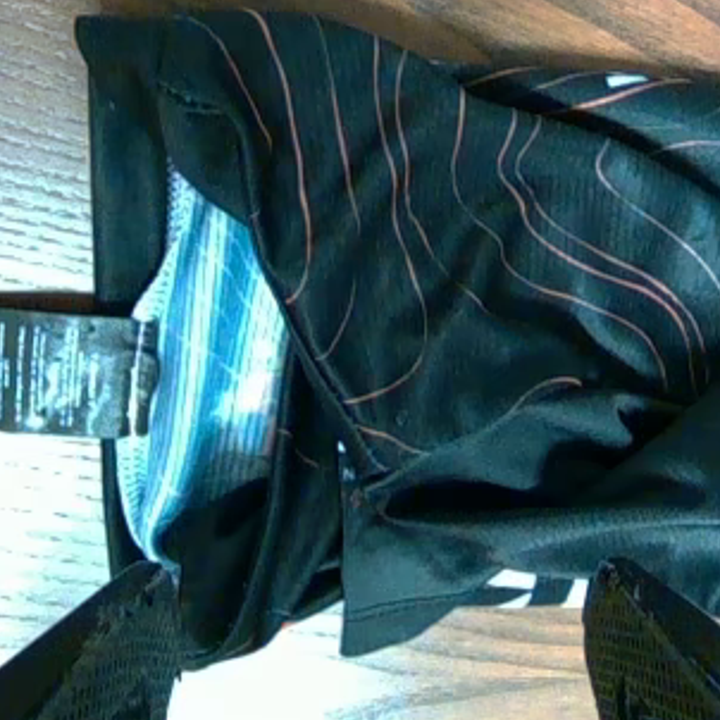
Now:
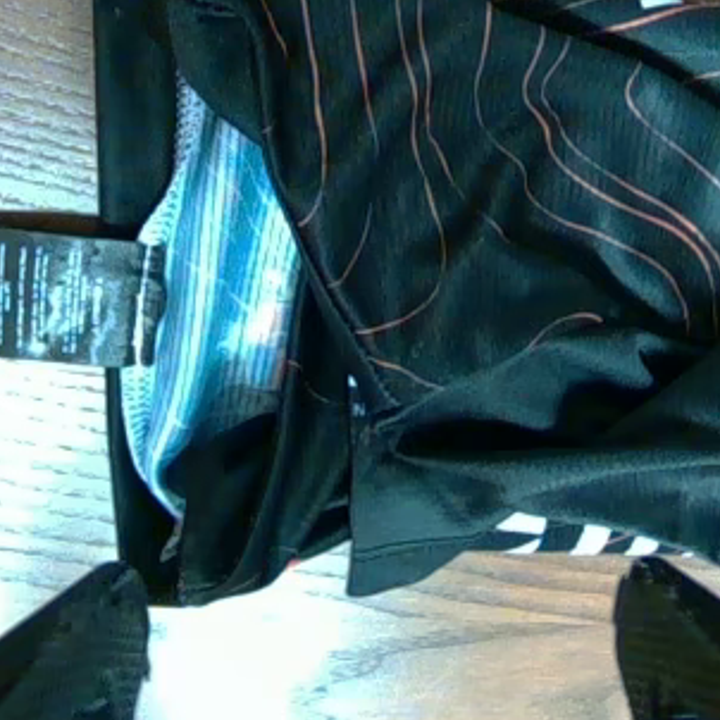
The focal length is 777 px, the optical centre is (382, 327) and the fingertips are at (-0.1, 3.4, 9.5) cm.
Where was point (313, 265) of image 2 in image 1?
[301, 340]
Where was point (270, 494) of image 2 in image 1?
[263, 558]
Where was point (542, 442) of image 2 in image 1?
[526, 502]
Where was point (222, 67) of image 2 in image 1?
[210, 160]
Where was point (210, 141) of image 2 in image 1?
[201, 223]
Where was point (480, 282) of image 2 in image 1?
[461, 351]
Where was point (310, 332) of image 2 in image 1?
[299, 400]
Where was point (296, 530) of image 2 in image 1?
[290, 593]
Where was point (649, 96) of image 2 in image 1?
[618, 169]
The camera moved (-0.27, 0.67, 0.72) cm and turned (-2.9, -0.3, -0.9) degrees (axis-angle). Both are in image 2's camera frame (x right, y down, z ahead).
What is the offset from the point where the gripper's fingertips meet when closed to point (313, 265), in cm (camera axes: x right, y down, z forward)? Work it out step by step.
Same point in image 1: (301, 340)
Lens distortion: small
Corrected for the turn = (301, 340) rotated by (2.9, 0.3, 0.9) degrees = (305, 299)
Disparity in y = 299 - 265 = 34 px
Pixels from centre = 299 - 327 = -28 px
Depth = (focal length * move down - pixels from centre * move ahead) / disparity = (777 * 0.67 - (-28) * 0.72) / 34 = (520.59 - (-20.16)) / 34 = 540.75 / 34 = 15.9 cm
Right of the camera = (x - centre x) * depth / focal length = (313 - 382) * 15.9 / 777 = -1.4 cm
Down from the camera = (y - centre y) * depth / focal length = (265 - 327) * 15.9 / 777 = -1.3 cm
Offset = (right, down, depth) - fingertips = (-1.4, -1.3, 15.9) - (-0.1, 3.4, 9.5) = (-1.3, -4.7, 6.4) cm
Would closing now pinch that exact spot? no
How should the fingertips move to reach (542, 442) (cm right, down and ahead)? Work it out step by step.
Same point in image 1: (526, 502)
Lens distortion: small
Corrected for the turn = (526, 502) rotated by (2.9, 0.3, 0.9) degrees = (526, 463)
Disparity in y = 463 - 442 = 21 px
Pixels from centre = 463 - 327 = 136 px
Depth = (focal length * move down - pixels from centre * move ahead) / disparity = (777 * 0.67 - 136 * 0.72) / 21 = (520.59 - 97.92) / 21 = 422.67 / 21 = 20.1 cm
Right of the camera = (x - centre x) * depth / focal length = (542 - 382) * 20.1 / 777 = 4.1 cm
Down from the camera = (y - centre y) * depth / focal length = (442 - 327) * 20.1 / 777 = 3.0 cm
Offset = (right, down, depth) - fingertips = (4.1, 3.0, 20.1) - (-0.1, 3.4, 9.5) = (4.2, -0.4, 10.6) cm
Would closing now pinch that exact spot? no
